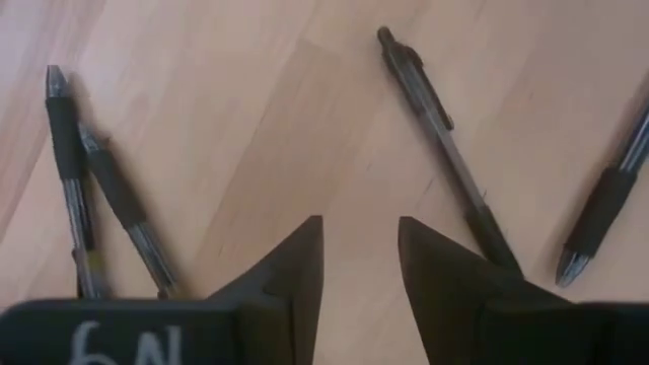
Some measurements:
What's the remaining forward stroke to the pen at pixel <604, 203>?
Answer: 1.3 inches.
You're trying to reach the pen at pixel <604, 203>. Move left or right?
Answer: Right.
